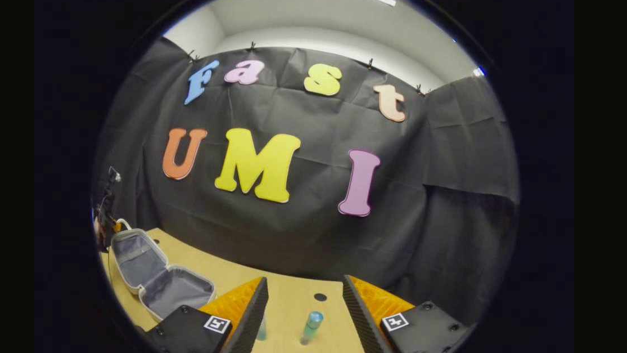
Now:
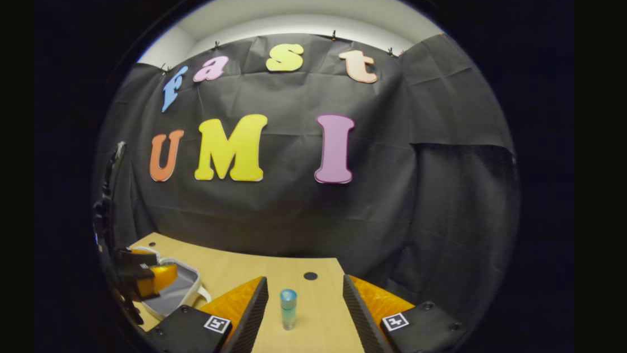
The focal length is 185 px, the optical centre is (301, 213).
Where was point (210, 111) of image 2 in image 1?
[240, 119]
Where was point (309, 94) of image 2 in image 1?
[342, 124]
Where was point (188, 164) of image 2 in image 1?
[207, 168]
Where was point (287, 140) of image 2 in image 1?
[316, 167]
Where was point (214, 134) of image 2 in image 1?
[242, 145]
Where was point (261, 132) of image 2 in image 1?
[292, 154]
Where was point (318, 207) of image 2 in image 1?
[333, 235]
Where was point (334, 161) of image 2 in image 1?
[357, 196]
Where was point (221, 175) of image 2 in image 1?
[244, 189]
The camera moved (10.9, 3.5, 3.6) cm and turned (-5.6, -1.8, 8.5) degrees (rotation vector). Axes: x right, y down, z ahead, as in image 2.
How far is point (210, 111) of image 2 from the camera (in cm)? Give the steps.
Same point in image 1: (240, 119)
Lens distortion: too large to triangulate
Estimated depth ≈ 68.6 cm
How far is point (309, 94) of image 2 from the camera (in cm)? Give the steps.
Same point in image 1: (342, 124)
Lens distortion: too large to triangulate
Estimated depth ≈ 66.6 cm
